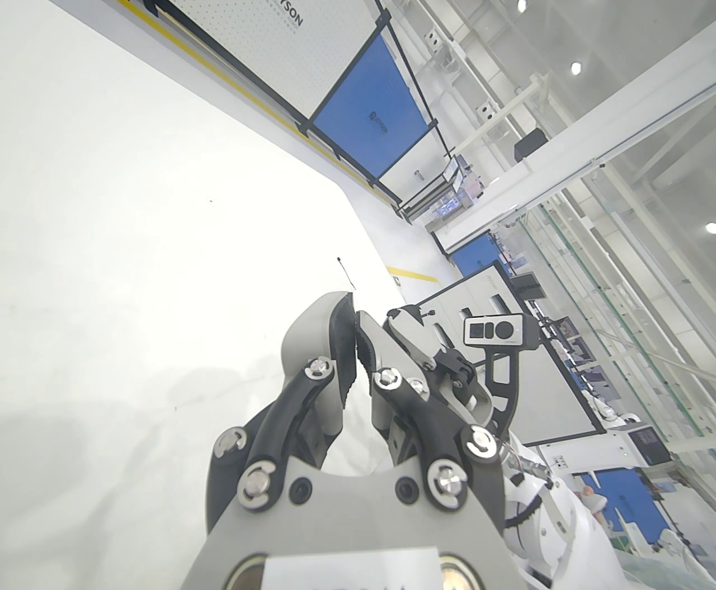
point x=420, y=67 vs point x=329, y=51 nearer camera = point x=329, y=51
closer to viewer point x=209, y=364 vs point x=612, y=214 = point x=209, y=364
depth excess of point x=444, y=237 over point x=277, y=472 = 12.7 feet
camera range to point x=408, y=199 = 13.1 feet
